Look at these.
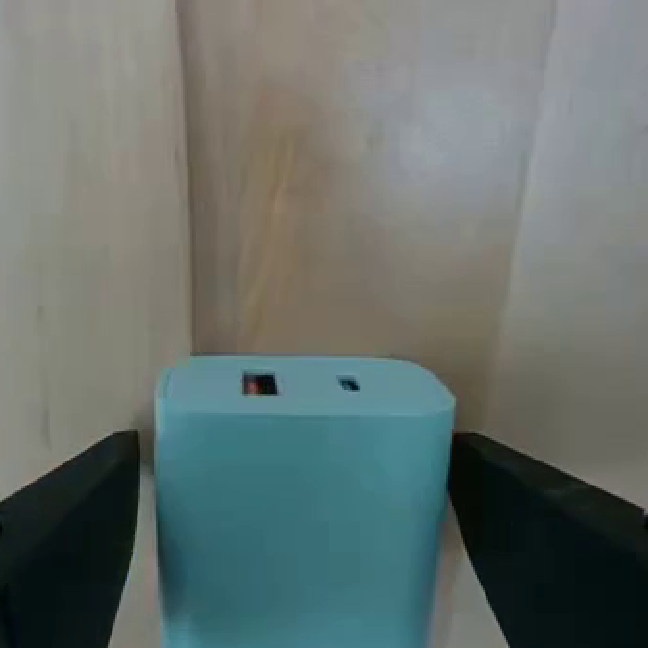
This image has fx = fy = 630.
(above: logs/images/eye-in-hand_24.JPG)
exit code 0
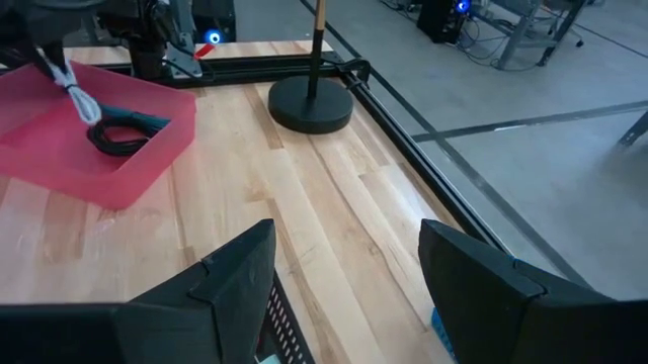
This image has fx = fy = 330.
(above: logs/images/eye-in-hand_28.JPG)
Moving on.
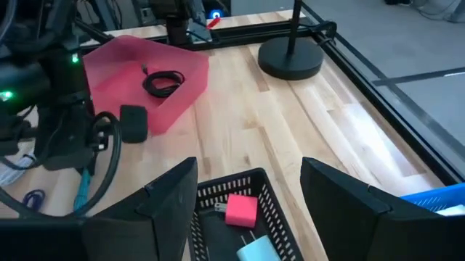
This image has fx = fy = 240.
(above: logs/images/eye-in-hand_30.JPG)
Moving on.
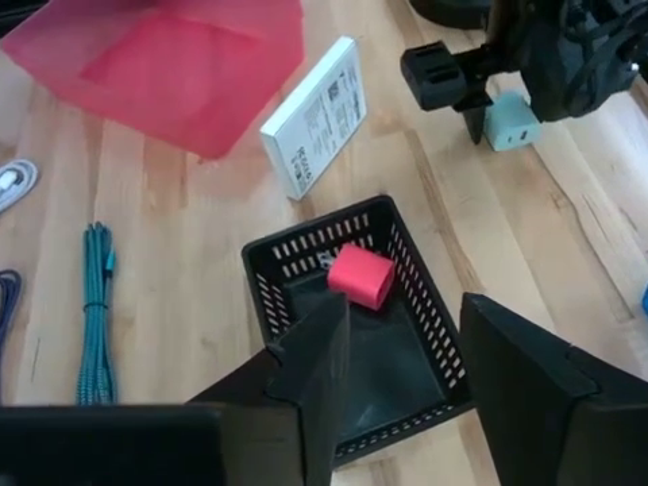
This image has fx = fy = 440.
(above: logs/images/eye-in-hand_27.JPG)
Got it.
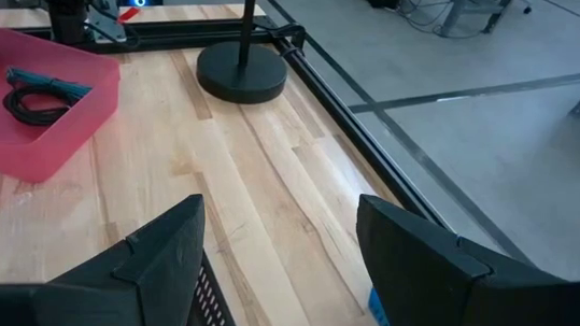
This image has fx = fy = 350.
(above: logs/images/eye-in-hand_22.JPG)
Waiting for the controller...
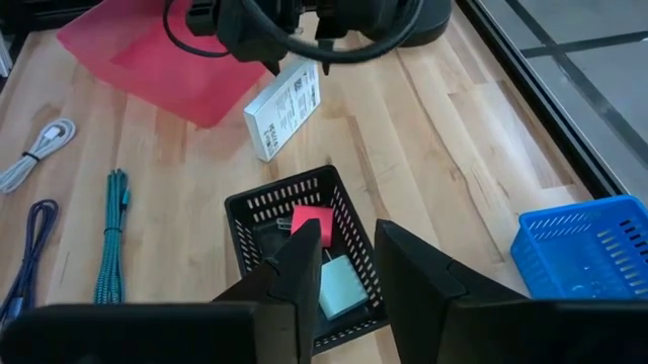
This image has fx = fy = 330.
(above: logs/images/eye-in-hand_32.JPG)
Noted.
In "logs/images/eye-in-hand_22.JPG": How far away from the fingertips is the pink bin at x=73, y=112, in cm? 36.9
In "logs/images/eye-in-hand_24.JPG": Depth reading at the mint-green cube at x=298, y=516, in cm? 8.7
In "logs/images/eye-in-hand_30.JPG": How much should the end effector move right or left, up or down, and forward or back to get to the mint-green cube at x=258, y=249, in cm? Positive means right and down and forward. (+2.1, +17.4, +11.3)
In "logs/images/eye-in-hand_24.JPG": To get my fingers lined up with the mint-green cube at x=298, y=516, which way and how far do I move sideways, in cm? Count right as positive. -0.2
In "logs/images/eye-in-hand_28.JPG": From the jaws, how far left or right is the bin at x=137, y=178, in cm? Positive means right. -23.6
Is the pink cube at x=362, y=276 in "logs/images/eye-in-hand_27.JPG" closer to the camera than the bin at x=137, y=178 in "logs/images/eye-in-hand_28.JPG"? Yes
